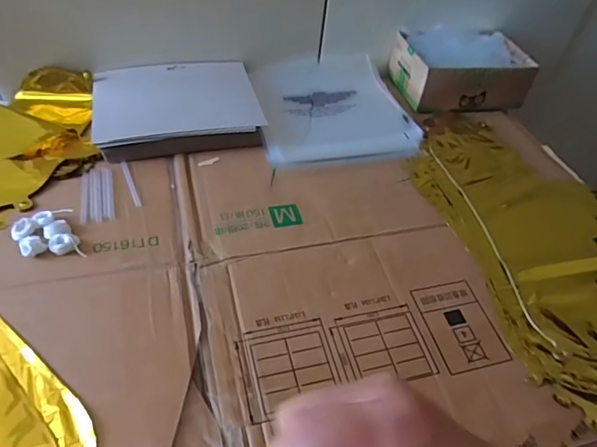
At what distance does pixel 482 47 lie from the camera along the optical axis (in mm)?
701

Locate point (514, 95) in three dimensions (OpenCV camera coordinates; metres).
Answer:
(0.337, -0.199, 0.716)

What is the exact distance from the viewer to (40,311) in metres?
0.41

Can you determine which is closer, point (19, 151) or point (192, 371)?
point (192, 371)

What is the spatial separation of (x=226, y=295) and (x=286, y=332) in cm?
6.9

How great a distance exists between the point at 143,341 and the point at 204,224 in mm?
147

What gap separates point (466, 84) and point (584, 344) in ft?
1.30

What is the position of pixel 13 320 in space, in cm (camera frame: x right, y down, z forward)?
(-25.1, 8.5, 40.4)

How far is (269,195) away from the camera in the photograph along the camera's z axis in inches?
21.44

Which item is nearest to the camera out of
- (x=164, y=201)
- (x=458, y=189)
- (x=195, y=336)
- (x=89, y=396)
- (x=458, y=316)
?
(x=89, y=396)

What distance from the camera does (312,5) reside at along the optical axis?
0.69 meters

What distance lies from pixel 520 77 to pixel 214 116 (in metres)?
0.46

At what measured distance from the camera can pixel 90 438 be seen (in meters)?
0.34

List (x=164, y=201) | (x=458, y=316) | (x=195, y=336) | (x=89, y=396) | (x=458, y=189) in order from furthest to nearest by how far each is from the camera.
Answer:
(x=458, y=189)
(x=164, y=201)
(x=458, y=316)
(x=195, y=336)
(x=89, y=396)

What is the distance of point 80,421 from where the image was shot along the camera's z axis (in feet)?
1.14

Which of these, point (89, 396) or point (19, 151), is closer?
point (89, 396)

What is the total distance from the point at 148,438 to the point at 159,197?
26.9cm

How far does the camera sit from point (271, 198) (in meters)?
0.54

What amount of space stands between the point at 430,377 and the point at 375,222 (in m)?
0.18

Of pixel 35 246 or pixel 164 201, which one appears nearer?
pixel 35 246

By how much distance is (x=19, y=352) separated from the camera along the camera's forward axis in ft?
1.26

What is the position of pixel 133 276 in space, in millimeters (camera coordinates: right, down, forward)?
(-162, 52, 449)

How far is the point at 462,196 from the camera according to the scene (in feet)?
1.85
